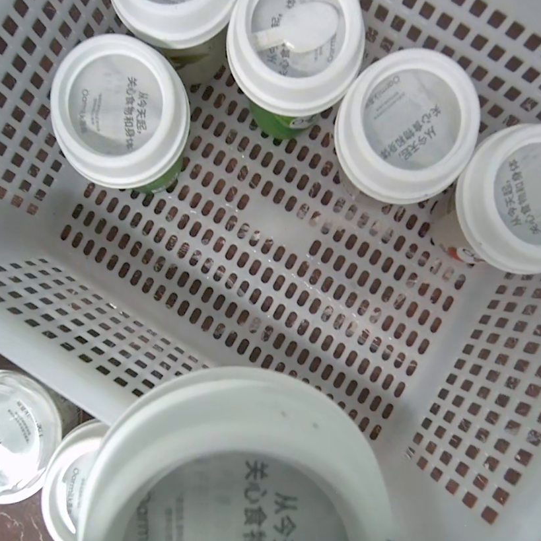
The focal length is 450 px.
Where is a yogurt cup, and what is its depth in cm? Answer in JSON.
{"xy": [117, 93], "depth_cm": 23.2}
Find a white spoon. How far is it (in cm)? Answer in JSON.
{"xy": [307, 27], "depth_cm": 23.0}
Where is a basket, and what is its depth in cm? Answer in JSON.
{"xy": [483, 371], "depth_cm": 26.5}
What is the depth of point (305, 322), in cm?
30.7
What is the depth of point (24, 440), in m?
0.257
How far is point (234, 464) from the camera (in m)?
0.093
